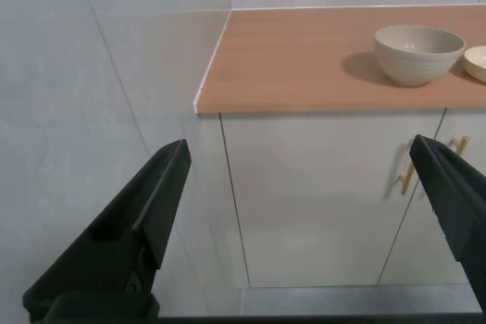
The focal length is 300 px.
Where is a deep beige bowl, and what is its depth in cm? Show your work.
Location: (417, 54)
Endpoints: (375, 56), (461, 56)
Size in the image = 461 - 375 = 86 px
Real size ≈ 13.1 cm
Depth = focal length * real size / size in the image = 300 * 13.1 / 86 = 45.7 cm
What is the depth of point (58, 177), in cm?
18.0
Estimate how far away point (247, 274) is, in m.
0.860
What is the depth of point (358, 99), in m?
0.477
